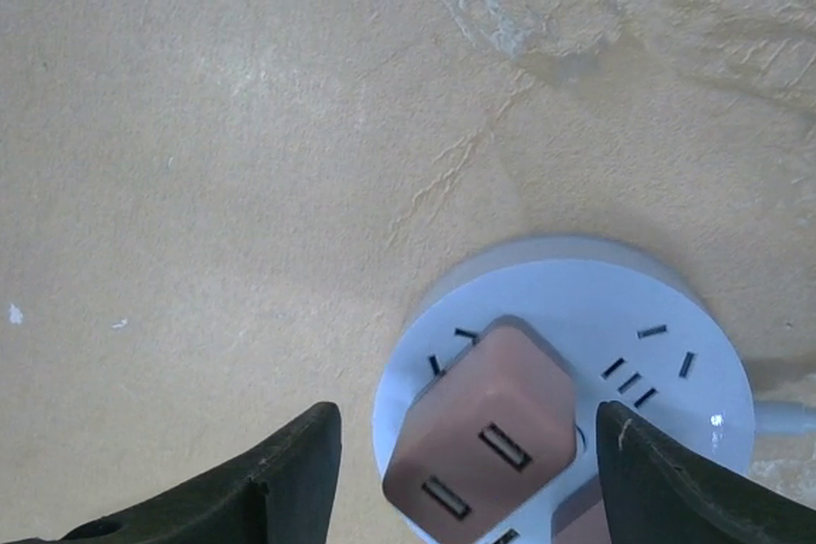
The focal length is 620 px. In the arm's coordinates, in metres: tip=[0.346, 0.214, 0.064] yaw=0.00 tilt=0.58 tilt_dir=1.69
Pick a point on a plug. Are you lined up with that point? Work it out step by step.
Plug: at (487, 441)
Where the gripper would land: (468, 414)
Error right in the image ≈ 0.006 m
Error up in the image ≈ 0.004 m
Image right, in the arm's axes = (cos(yaw), sin(yaw)) = (cos(0.00), sin(0.00)) = (1.000, 0.000)
Image up, in the arm's axes = (-sin(yaw), cos(yaw)) = (0.000, 1.000)
Move = error right * image right + error up * image up = 0.006 * (1.000, 0.000) + 0.004 * (0.000, 1.000) = (0.006, 0.004) m
Target = tip + move = (0.346, 0.214) + (0.006, 0.004) = (0.352, 0.218) m
Length of the move = sqrt(0.006^2 + 0.004^2) = 0.007 m
Lined up (within 0.02 m)? 0.007 < 0.02, so yes
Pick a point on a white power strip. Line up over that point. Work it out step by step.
White power strip: at (633, 333)
Where the gripper would land: (468, 414)
Error right in the image ≈ 0.042 m
Error up in the image ≈ 0.015 m
Image right, in the arm's axes = (cos(yaw), sin(yaw)) = (cos(0.00), sin(0.00)) = (1.000, 0.000)
Image up, in the arm's axes = (-sin(yaw), cos(yaw)) = (0.000, 1.000)
Move = error right * image right + error up * image up = 0.042 * (1.000, 0.000) + 0.015 * (0.000, 1.000) = (0.042, 0.015) m
Target = tip + move = (0.346, 0.214) + (0.042, 0.015) = (0.388, 0.229) m
Length of the move = sqrt(0.042^2 + 0.015^2) = 0.045 m
Lined up before the move (within 0.02 m)? 0.045 >= 0.02, so no
